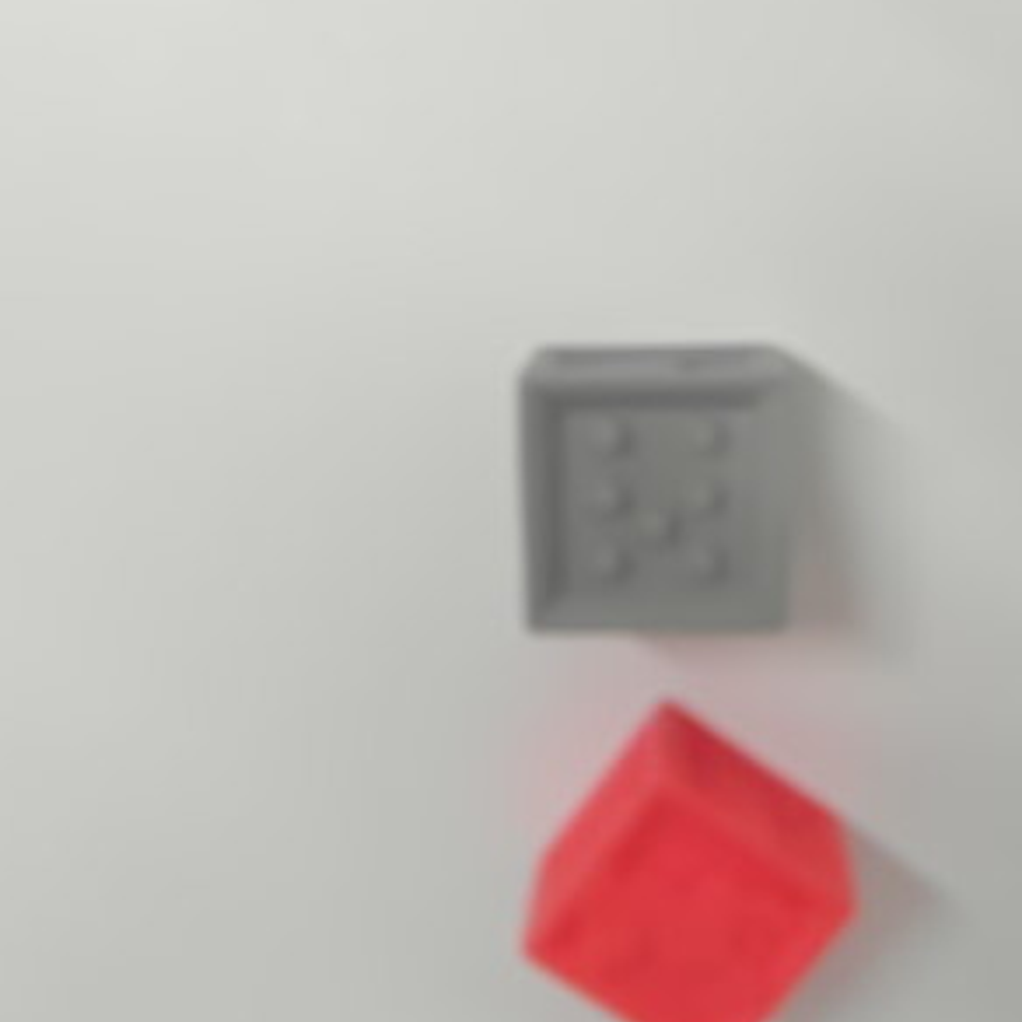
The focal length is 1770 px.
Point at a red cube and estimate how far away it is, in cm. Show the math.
Position in the image: (694, 894)
Opposite edges: (577, 814), (806, 969)
Size in pixels = √((806 − 577)² + (969 − 814)²) = 277 px
Physical size ≈ 6.5 cm
Depth = focal length × physical size ÷ size in pixels = 1770 × 6.5 ÷ 277 = 41.5 cm
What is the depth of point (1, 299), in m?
0.40
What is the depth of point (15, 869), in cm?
43.8
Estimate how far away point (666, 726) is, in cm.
41.5
